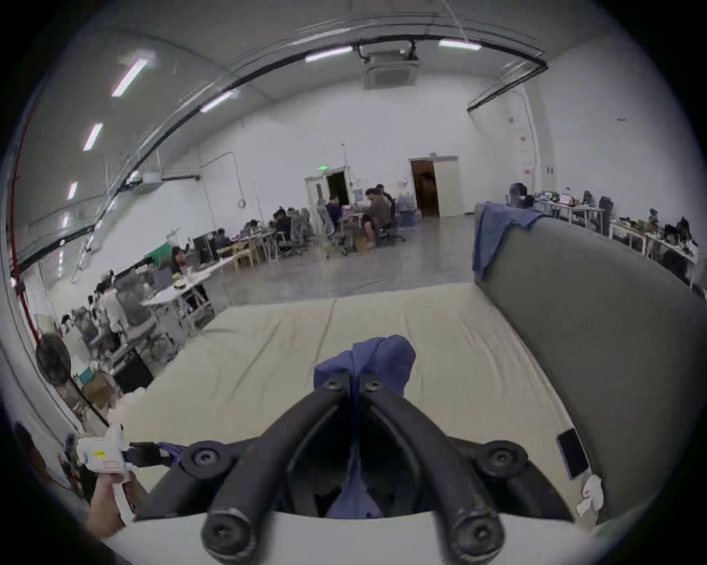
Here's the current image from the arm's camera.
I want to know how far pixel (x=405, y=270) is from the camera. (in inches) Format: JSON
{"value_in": 117.4}
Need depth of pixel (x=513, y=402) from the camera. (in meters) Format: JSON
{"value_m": 0.467}
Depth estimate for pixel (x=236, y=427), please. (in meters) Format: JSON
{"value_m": 0.575}
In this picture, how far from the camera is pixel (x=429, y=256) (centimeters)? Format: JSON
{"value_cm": 336.3}
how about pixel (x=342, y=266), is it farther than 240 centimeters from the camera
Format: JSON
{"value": true}
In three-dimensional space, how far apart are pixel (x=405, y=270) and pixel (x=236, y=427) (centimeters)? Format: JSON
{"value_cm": 278.2}
